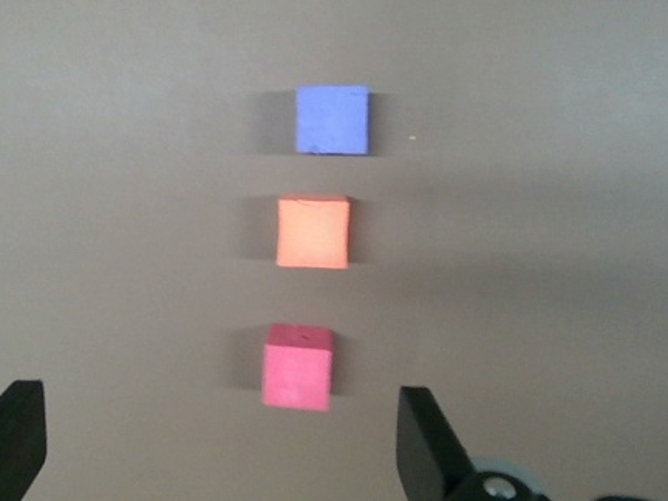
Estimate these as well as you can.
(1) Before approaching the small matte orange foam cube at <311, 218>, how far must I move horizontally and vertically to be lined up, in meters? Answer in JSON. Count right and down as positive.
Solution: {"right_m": 0.057, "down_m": -0.005}
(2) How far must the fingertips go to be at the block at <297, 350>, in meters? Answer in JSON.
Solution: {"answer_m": 0.400}
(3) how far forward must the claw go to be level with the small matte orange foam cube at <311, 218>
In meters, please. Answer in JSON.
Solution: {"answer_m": 0.388}
